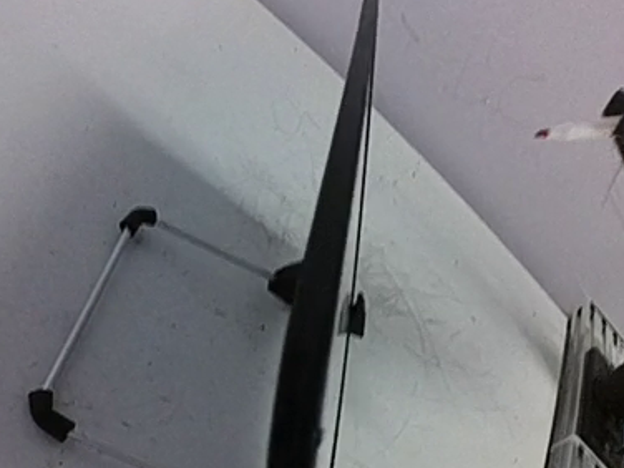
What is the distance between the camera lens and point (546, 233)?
718mm

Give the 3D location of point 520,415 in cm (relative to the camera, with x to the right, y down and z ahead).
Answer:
(18.8, 16.0, 46.6)

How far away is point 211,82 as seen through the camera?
526mm

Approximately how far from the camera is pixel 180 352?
0.300 meters

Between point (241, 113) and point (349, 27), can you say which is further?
point (349, 27)

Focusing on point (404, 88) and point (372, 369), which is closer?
point (372, 369)

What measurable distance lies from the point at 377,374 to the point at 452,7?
20.87 inches

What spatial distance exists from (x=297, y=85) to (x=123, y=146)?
0.308m

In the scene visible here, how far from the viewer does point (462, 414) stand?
41.3 cm

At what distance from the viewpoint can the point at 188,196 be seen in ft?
1.284

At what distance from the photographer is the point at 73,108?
37.8 cm

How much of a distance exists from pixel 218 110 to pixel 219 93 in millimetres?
31

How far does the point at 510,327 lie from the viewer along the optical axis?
1.861 ft

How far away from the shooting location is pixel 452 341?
47.8 centimetres

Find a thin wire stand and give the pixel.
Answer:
(98, 326)

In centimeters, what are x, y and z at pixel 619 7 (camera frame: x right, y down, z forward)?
(38.3, -28.8, 60.0)

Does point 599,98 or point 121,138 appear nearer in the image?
point 121,138

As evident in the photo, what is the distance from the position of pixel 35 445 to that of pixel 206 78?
392 mm
